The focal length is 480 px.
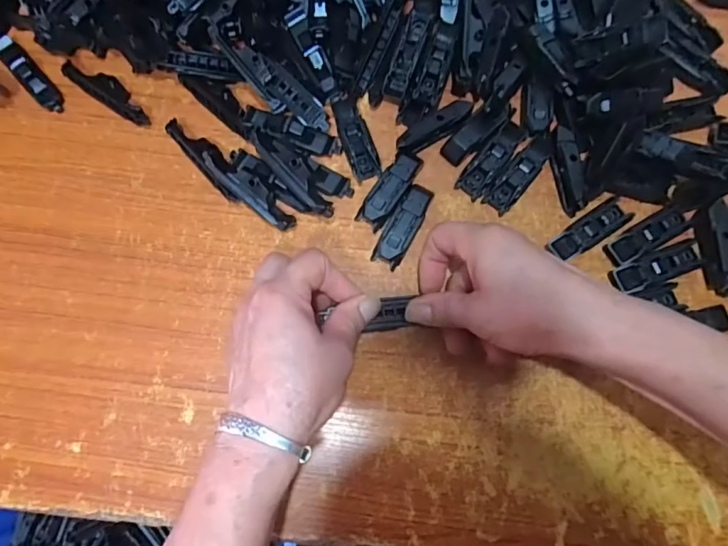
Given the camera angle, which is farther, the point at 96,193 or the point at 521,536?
the point at 96,193

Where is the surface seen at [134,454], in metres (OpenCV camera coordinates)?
(-0.157, 0.124, 0.325)

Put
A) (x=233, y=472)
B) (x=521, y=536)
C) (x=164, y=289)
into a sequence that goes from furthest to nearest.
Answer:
1. (x=164, y=289)
2. (x=521, y=536)
3. (x=233, y=472)

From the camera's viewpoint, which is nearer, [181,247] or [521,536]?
[521,536]

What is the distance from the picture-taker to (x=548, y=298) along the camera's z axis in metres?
0.259

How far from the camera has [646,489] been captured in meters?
0.324

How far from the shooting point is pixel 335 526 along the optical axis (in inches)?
12.45

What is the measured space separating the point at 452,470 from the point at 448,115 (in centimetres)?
25.4

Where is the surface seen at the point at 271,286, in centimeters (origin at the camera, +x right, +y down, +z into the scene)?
(-5.4, 0.8, 27.9)

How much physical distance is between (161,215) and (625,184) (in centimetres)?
34.9

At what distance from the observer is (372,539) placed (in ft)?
1.035

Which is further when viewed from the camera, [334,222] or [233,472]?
[334,222]

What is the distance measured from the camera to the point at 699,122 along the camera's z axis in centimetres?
38.3

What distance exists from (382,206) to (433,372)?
0.126m

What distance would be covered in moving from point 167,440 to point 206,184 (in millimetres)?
189

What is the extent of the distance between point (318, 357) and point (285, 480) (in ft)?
0.213

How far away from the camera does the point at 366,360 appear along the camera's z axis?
1.132ft

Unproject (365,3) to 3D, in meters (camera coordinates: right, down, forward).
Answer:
(0.001, -0.203, 0.368)

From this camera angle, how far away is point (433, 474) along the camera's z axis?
32.6 cm

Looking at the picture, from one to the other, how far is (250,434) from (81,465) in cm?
16.0

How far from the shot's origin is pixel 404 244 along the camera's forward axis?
354 millimetres

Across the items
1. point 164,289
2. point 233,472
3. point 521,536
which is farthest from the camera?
point 164,289

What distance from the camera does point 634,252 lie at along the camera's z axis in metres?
0.354
